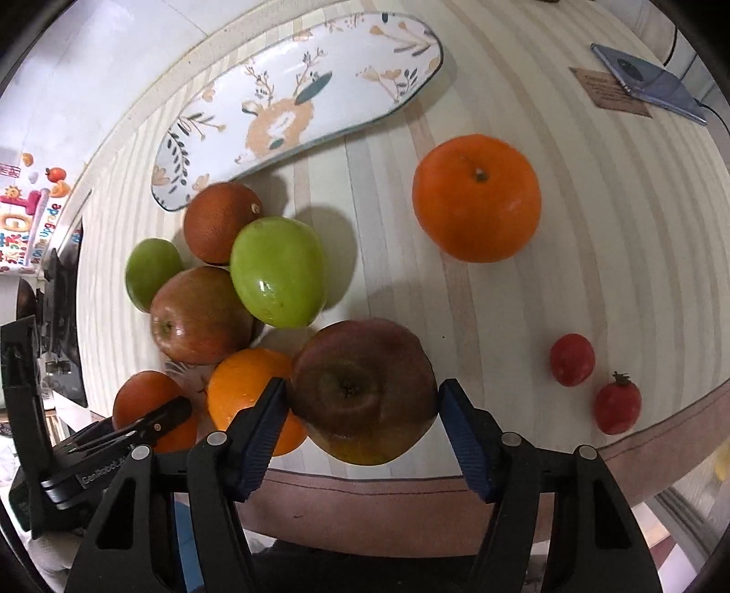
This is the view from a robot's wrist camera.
The dark red apple near [363, 392]: how wide? Use cm. Roughly is fine. Digits only.
5

closest to cam between the dark red apple near [363, 392] and the floral platter near [297, 105]?
dark red apple

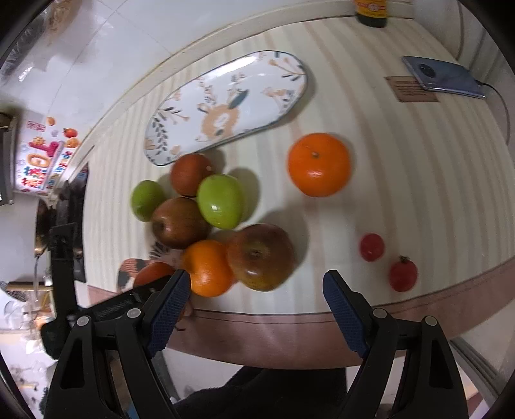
The reddish-brown apple near [260, 256]: how wide? Use cm. Roughly is fine. Digits only.
6

